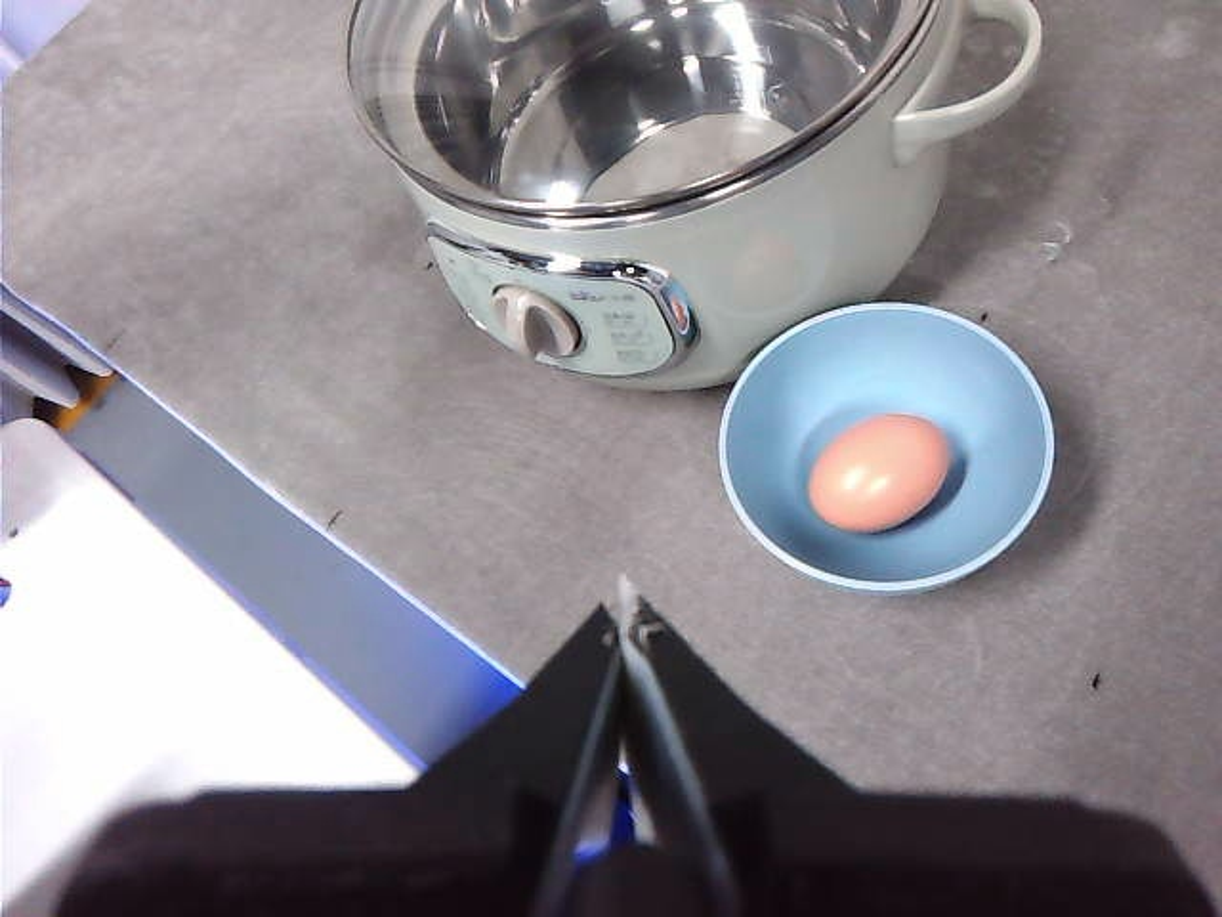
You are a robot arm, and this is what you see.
From the camera's view, would pushing the egg at (881, 472) on its right side make it slide toward the lid? yes
To tow the lid over to the egg at (881, 472), which way should the robot drag it, right or left? right
